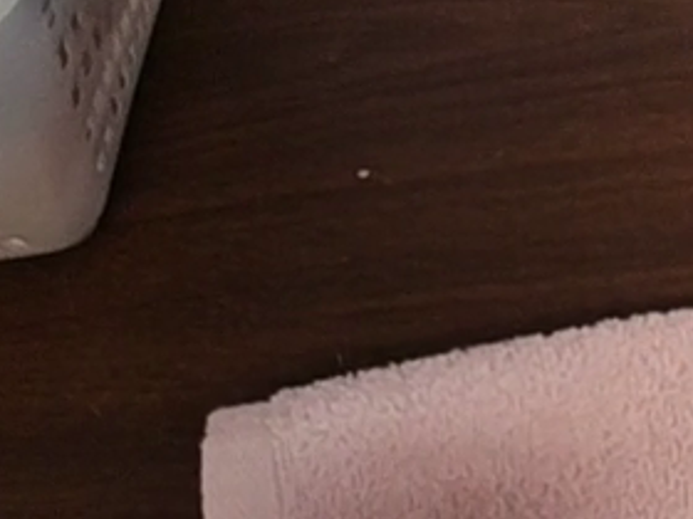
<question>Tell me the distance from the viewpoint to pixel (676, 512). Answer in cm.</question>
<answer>15.6</answer>
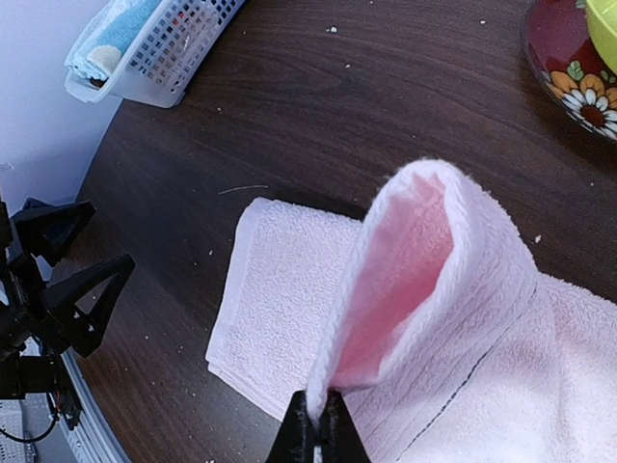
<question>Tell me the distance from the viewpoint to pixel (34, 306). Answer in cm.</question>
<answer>17.5</answer>
